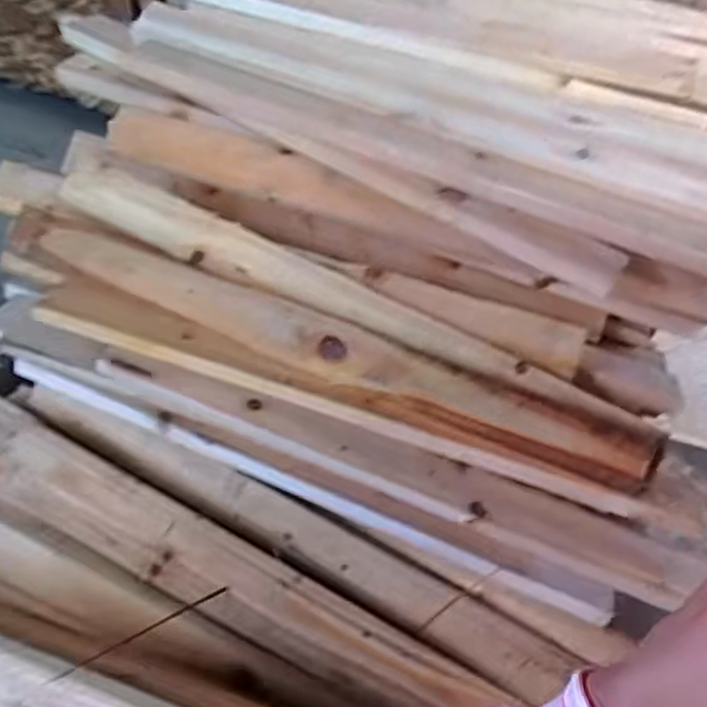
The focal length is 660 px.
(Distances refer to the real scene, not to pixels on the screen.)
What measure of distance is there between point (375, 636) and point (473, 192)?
325 mm

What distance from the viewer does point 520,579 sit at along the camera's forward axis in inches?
18.61

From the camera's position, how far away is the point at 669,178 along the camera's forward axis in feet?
1.617

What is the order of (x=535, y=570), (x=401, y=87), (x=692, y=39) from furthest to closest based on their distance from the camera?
(x=692, y=39) > (x=401, y=87) > (x=535, y=570)

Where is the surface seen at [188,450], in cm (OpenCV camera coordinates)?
(-12.9, 7.6, 51.8)

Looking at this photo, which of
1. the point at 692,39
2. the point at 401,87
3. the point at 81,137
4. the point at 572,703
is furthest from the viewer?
the point at 692,39

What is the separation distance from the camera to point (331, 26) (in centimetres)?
56.9

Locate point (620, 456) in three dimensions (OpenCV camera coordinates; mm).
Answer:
(178, 69, 442)

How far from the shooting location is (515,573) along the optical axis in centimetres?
47.2

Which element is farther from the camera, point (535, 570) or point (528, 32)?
point (528, 32)

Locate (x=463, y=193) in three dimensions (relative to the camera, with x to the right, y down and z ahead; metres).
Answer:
(0.080, -0.117, 0.482)

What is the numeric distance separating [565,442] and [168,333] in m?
0.293

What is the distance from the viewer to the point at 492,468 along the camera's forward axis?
46.6 cm

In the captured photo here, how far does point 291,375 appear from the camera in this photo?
478 mm

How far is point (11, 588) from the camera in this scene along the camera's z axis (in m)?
0.494

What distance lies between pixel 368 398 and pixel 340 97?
0.236 m

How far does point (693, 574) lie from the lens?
1.460ft

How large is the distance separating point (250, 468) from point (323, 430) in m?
0.073

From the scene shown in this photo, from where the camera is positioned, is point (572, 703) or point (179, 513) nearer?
point (572, 703)

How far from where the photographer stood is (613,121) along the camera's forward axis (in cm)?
52.8

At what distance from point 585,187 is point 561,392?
0.499ft

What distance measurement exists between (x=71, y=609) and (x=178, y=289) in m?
0.250
